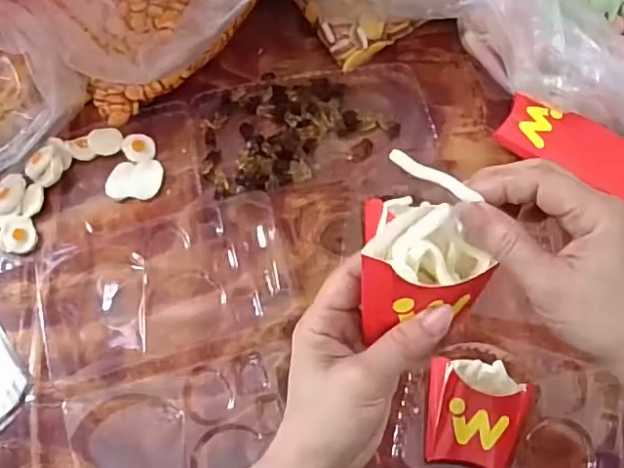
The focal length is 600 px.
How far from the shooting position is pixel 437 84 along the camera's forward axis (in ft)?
1.83

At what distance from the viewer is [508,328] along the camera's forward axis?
0.45 m

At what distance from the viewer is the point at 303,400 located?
0.30 metres

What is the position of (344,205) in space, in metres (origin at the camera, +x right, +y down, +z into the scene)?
(0.026, -0.023, 0.491)

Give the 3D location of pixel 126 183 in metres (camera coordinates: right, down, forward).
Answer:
(-0.158, -0.049, 0.499)

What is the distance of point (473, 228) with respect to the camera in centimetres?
28.8

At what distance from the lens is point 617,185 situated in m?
0.47

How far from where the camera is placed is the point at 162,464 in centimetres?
40.2

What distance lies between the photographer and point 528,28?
0.46m

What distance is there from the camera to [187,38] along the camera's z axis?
45.5 centimetres

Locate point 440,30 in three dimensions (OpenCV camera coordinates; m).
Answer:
(0.123, -0.213, 0.581)

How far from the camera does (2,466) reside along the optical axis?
40.8cm
